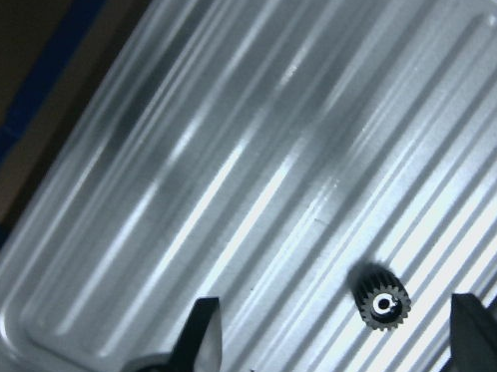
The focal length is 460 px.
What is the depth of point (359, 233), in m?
0.20
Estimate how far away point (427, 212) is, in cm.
19.7
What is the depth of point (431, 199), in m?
0.20
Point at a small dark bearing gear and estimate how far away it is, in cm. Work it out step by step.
Location: (382, 300)
Edge pixels: (365, 267), (395, 327)
Size in pixels = √((395 - 365)² + (327 - 267)²) = 67 px
True size ≈ 2.7 cm
Depth = focal length · true size / size in pixels = 460 · 2.7 / 67 = 18.5 cm
